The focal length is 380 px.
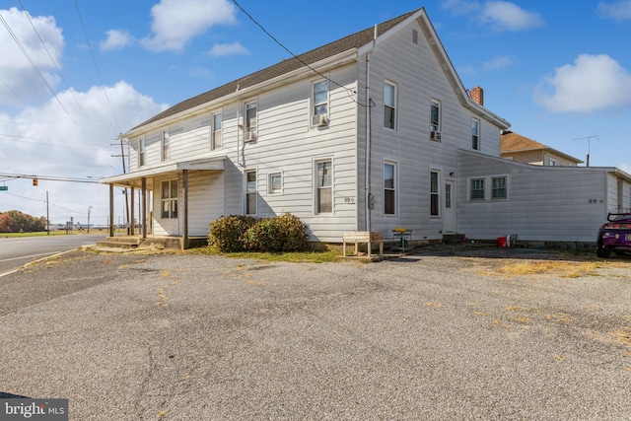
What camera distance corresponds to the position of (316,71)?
12.9 metres

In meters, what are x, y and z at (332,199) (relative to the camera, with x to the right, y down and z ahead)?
(0.58, -0.36, 12.80)

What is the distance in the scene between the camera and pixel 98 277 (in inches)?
360

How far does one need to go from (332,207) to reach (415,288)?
6136 mm

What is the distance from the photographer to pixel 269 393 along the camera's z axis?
307 centimetres

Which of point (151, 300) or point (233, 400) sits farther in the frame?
point (151, 300)

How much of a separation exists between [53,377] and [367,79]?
11.4 m

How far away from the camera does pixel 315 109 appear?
43.9ft

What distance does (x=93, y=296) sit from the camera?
6906 millimetres

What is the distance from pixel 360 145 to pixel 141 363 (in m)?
9.79

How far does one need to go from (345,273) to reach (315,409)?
589 centimetres

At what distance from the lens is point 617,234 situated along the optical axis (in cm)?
1050

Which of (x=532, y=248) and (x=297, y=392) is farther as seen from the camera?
(x=532, y=248)

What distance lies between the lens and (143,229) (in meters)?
17.3

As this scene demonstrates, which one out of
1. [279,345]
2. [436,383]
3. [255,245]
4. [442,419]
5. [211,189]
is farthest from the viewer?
[211,189]

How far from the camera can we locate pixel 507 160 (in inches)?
611

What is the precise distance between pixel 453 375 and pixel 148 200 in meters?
24.0

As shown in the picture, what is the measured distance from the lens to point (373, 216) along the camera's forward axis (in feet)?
41.3

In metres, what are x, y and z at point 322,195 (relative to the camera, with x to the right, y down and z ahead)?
(0.25, -0.51, 13.16)

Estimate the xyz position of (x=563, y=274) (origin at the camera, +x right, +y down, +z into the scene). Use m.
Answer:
(5.28, 1.36, 8.12)

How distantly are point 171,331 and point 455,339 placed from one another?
3361mm

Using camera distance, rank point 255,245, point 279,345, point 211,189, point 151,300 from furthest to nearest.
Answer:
1. point 211,189
2. point 255,245
3. point 151,300
4. point 279,345
